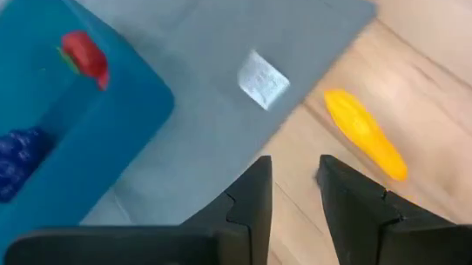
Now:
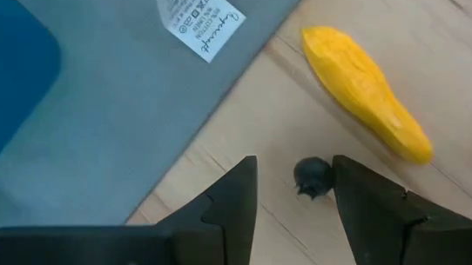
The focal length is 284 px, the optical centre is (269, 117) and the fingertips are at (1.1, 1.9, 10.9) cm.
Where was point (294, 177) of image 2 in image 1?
[318, 186]
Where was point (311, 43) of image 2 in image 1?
[330, 100]
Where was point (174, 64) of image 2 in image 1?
[244, 110]
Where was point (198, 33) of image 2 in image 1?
[260, 91]
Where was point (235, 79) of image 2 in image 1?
[283, 120]
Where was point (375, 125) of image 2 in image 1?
[372, 154]
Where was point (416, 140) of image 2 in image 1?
[397, 163]
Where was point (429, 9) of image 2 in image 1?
[411, 81]
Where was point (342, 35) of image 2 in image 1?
[349, 94]
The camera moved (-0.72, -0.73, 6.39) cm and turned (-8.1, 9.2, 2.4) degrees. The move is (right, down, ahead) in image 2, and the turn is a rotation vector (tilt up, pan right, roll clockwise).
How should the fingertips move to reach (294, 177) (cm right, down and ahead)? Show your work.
Match in image 1: (318, 186)
Lens distortion: small
With the camera's turn undone = (318, 186) rotated by (8.1, -9.2, -2.4) degrees = (273, 143)
Shift in y = 143 - 177 = -34 px
Pixels from centre = 143 - 117 = 26 px
Depth = (focal length × move down - pixels from centre × move ahead) / shift = (284 × (-0.73) - 26 × 6.39) / (-34) = (-207.32 - 166.14) / (-34) = -373.46 / (-34) = 11.0 cm
Right of the camera = (x - centre x) × depth / focal length = (294 - 269) × 11.0 / 284 = 1.0 cm
Down from the camera = (y - centre y) × depth / focal length = (177 - 117) × 11.0 / 284 = 2.3 cm
From the fingertips = (right, down, depth) - fingertips = (1.0, 2.3, 11.0) - (1.1, 1.9, 10.9) = (-0.1, 0.4, 0.1) cm
Would the fingertips close on that exact spot? yes
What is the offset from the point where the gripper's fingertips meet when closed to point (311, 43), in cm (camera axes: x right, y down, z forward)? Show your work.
Match in image 1: (330, 100)
Lens distortion: small
With the camera's turn undone = (330, 100) rotated by (8.1, -9.2, -2.4) degrees = (283, 58)
Shift in x = 283 - 311 = -28 px
Pixels from centre = 283 - 269 = 14 px
Depth = (focal length × move right - pixels from centre × move ahead) / shift = (284 × (-0.72) - 14 × 6.39) / (-28) = (-204.48 - 89.46) / (-28) = -293.94 / (-28) = 10.5 cm
Right of the camera = (x - centre x) × depth / focal length = (311 - 269) × 10.5 / 284 = 1.6 cm
Down from the camera = (y - centre y) × depth / focal length = (43 - 117) × 10.5 / 284 = -2.7 cm
From the fingertips = (right, down, depth) - fingertips = (1.6, -2.7, 10.5) - (1.1, 1.9, 10.9) = (0.5, -4.6, -0.4) cm
Would the fingertips close on that exact spot? no
